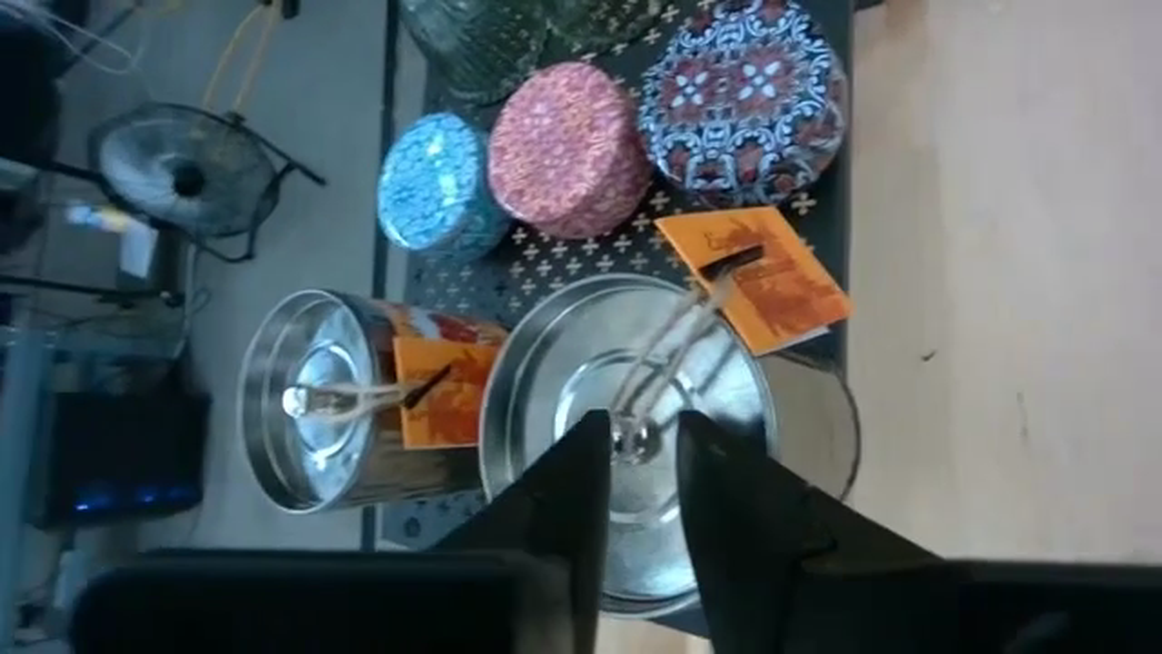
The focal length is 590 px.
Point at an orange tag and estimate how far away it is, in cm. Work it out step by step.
Position in the image: (442, 424)
Endpoints: (436, 446), (446, 342)
Span in pixels = sqrt((446 - 436)^2 + (446 - 342)^2) = 104 px
Actual span: about 3.5 cm
Depth = focal length * actual span / span in pixels = 590 * 3.5 / 104 = 19.9 cm
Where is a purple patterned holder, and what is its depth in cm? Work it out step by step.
Position in the image: (745, 89)
Endpoints: (643, 103), (845, 103)
Span in pixels = 845 - 643 = 202 px
Actual span: about 6.1 cm
Depth = focal length * actual span / span in pixels = 590 * 6.1 / 202 = 17.8 cm
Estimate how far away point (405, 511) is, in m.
0.29
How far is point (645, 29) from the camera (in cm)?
24.4
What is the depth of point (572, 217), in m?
0.21
